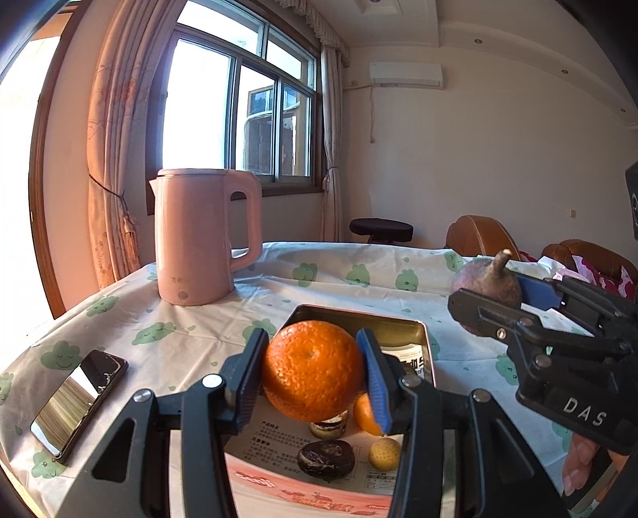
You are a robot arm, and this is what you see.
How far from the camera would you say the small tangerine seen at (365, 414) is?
From the lens, the small tangerine seen at (365, 414) is about 6.4 in away.

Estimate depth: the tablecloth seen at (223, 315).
From the viewpoint of this photo, the tablecloth seen at (223, 315) is 13.3 in away.

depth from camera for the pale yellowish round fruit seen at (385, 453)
From the lens, the pale yellowish round fruit seen at (385, 453) is about 5.0 in away.

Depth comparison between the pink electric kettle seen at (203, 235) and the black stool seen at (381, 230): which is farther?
Of the pink electric kettle seen at (203, 235) and the black stool seen at (381, 230), the more distant from the viewpoint is the black stool.

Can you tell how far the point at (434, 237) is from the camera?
Along the camera's viewing axis, the point at (434, 237) is 92.1 in out.

